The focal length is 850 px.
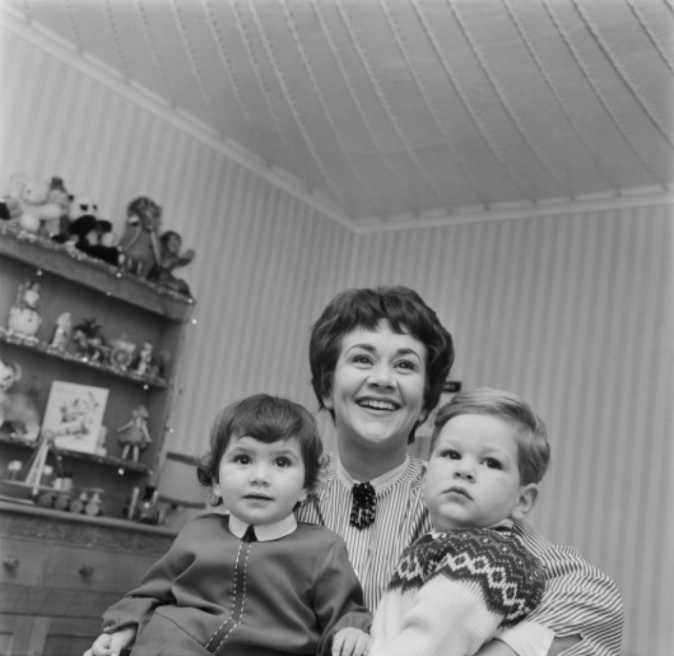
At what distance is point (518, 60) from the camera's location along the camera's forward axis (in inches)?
175

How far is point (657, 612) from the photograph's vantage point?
16.5 ft

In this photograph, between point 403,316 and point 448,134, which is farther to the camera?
point 448,134

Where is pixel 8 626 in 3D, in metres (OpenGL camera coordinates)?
(-1.42, -1.29, -3.69)

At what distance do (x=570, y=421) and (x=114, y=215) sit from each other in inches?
125

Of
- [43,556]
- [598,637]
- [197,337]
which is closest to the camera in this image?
[598,637]

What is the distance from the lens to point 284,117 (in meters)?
5.40

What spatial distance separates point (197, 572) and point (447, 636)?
0.56 meters

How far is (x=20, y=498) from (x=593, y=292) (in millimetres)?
3784

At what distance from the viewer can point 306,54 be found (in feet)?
15.4

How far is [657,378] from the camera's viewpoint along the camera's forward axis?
535 cm

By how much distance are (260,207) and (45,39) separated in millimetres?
1905

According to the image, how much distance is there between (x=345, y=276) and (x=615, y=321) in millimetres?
2192

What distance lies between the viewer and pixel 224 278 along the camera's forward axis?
5852mm

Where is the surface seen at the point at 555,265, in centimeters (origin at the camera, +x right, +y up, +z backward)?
(152, 43, -596)

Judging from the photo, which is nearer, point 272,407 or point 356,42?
point 272,407

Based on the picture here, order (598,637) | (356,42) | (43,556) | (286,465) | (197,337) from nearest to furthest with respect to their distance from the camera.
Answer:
1. (598,637)
2. (286,465)
3. (43,556)
4. (356,42)
5. (197,337)

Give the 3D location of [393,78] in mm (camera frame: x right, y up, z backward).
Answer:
(316, 1401, -4793)

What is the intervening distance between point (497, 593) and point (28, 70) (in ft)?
14.1

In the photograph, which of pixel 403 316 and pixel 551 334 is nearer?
pixel 403 316

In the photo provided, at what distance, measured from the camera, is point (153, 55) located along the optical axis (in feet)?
16.1

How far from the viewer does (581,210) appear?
590cm

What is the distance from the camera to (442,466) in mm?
1433
